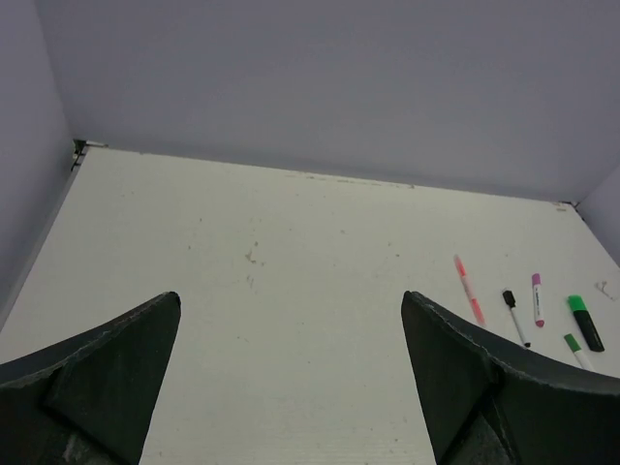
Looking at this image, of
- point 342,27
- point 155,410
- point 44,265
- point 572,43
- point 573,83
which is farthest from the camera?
point 573,83

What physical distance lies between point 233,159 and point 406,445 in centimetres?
58.7

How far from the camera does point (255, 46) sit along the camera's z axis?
608 millimetres

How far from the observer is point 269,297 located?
567 millimetres

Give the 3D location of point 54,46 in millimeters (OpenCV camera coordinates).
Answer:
(-406, -292, 580)

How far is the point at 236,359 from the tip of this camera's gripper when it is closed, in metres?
0.384

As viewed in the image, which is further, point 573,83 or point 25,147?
point 573,83

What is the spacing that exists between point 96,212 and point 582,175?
105.2cm

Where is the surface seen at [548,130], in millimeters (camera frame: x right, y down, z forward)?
(494, -223, 794)

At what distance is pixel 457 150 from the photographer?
808 mm

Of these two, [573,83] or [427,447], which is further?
[573,83]

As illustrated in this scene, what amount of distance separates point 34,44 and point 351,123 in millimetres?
518

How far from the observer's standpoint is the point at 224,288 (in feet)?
1.836

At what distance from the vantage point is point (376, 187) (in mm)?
804

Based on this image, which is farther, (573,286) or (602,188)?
(602,188)

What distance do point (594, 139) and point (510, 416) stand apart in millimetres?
978

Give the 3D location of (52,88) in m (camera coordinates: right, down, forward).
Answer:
(-0.431, -0.240, 0.612)

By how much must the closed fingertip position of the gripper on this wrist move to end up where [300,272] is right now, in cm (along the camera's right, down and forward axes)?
(-1.6, 3.6, 46.3)

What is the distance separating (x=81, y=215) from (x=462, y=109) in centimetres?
70.4

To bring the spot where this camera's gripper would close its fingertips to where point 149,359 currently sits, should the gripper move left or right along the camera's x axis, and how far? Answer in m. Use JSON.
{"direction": "left", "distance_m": 0.044}

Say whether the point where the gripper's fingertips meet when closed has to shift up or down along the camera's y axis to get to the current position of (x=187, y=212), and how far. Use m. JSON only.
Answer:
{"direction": "up", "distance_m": 0.063}

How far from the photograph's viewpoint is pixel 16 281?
1.669ft

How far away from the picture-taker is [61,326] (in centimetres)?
47.0

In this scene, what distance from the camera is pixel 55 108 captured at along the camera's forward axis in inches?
24.78

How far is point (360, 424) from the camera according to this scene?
0.474 meters

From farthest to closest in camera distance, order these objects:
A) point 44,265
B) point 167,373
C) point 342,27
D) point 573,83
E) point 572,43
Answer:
point 573,83 → point 572,43 → point 342,27 → point 44,265 → point 167,373
